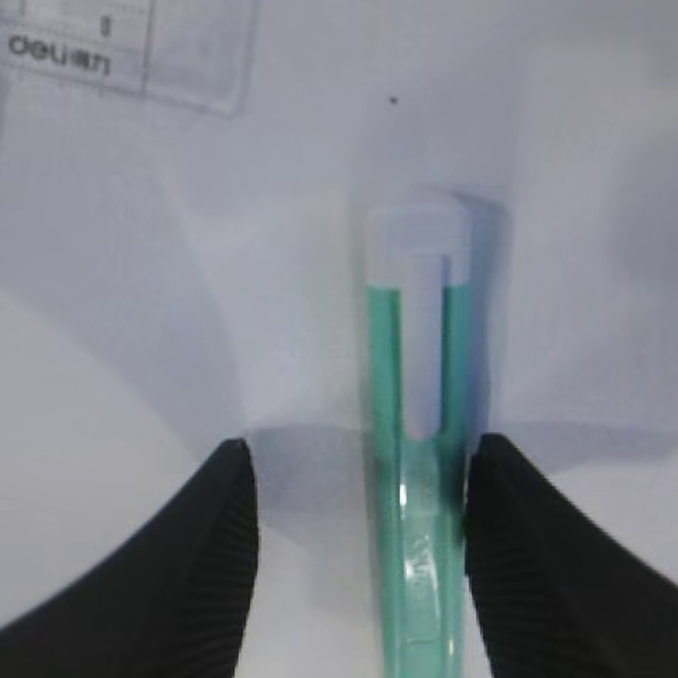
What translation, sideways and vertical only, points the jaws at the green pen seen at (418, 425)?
right: 1.0 centimetres, then up: 1.2 centimetres
